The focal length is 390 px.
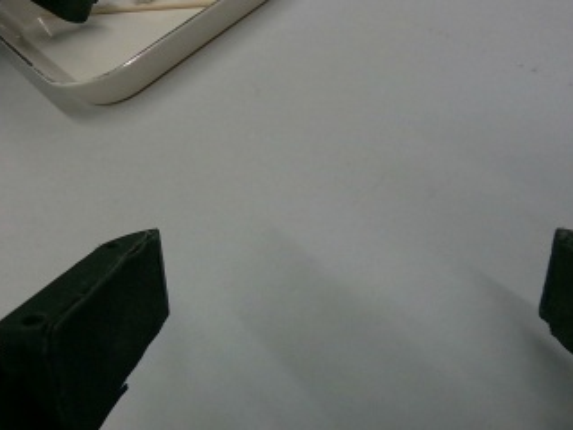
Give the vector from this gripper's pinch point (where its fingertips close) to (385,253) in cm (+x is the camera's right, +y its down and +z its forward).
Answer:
(1.4, 0.4, 1.1)

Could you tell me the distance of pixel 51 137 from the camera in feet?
0.65

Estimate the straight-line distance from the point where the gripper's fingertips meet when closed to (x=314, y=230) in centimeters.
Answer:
2.4

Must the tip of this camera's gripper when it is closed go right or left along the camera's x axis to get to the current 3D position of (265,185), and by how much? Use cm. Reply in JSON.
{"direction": "left", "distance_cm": 2.5}

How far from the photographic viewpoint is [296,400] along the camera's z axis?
0.345 ft

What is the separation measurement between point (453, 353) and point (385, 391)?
0.02m

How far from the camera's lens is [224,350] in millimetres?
118

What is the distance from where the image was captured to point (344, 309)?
0.12 meters

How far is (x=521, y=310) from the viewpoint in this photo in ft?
0.34

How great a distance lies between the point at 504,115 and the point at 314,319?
104 mm

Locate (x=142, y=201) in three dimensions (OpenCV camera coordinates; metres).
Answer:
(-0.057, -0.005, 0.160)

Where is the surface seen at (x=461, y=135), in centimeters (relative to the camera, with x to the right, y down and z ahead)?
(6.5, -3.0, 14.1)

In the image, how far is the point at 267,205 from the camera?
0.14 metres

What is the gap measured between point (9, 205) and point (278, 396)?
0.484 ft

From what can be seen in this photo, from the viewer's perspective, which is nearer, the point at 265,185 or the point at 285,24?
the point at 265,185

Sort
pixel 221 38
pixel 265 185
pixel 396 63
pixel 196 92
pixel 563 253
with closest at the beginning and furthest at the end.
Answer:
pixel 563 253 < pixel 265 185 < pixel 396 63 < pixel 196 92 < pixel 221 38

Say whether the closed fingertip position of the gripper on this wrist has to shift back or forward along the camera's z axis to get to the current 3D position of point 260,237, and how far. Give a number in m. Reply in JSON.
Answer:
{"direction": "forward", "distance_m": 0.026}

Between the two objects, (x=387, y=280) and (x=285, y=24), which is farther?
(x=285, y=24)

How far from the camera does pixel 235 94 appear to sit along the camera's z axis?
0.604 feet

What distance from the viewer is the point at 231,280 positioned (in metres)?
0.13

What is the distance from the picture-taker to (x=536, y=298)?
10.4cm

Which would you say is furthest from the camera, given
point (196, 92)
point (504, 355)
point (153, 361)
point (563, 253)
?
point (196, 92)

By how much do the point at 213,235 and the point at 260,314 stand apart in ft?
0.12

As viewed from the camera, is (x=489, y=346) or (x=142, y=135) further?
(x=142, y=135)

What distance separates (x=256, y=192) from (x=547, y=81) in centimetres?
12.2

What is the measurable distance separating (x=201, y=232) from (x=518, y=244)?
0.11 metres

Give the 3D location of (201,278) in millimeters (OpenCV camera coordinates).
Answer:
(-28, 21, 134)
